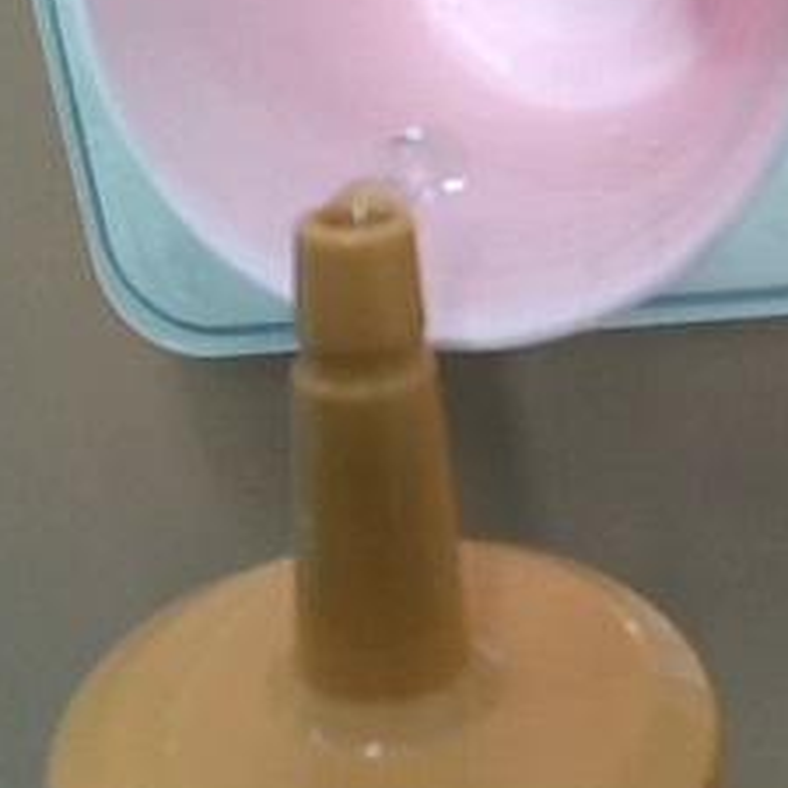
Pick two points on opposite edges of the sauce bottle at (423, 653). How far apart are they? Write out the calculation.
True size ~ 4.8 cm
Opposite edges: (110, 653), (691, 653)
Size in the image = 691 - 110 = 581 px
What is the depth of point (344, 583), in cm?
9.9
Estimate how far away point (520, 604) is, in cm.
11.4
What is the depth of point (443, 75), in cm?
20.5
